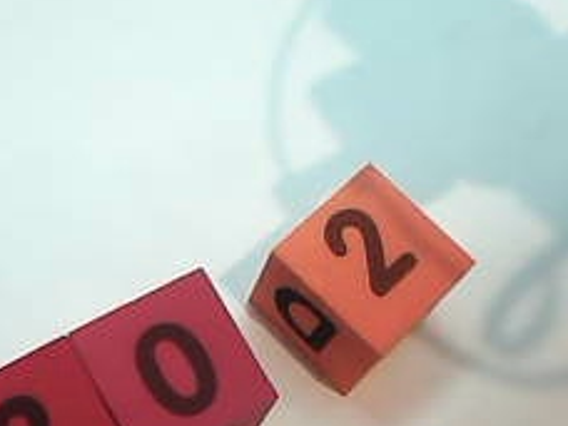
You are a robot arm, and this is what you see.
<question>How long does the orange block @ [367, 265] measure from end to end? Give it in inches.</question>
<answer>2.8</answer>
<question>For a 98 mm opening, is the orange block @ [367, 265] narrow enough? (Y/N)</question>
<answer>Y</answer>
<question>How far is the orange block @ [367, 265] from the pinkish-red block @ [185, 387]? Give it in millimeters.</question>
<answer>76</answer>
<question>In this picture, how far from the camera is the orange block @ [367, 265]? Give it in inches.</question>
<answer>15.1</answer>
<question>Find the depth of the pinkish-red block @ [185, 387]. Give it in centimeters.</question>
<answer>35.9</answer>
